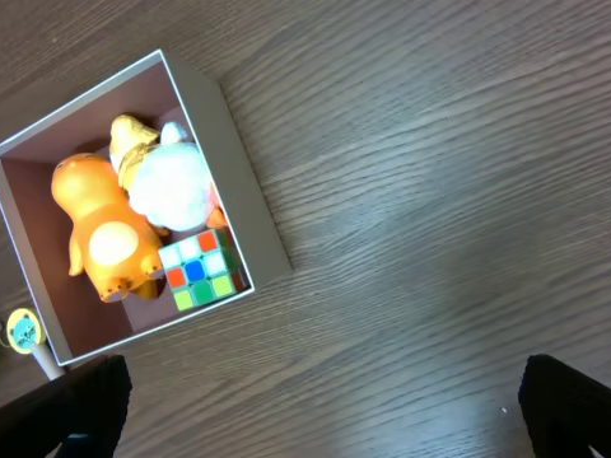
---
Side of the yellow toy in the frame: left.
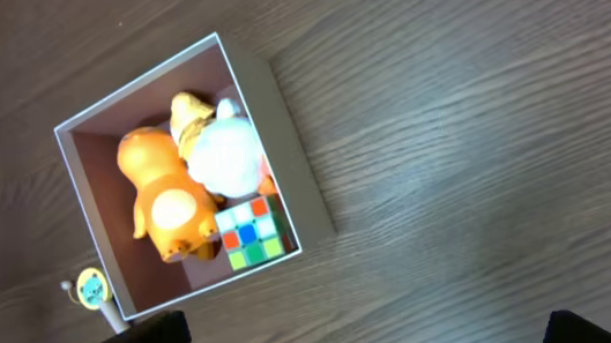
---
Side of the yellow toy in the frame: left.
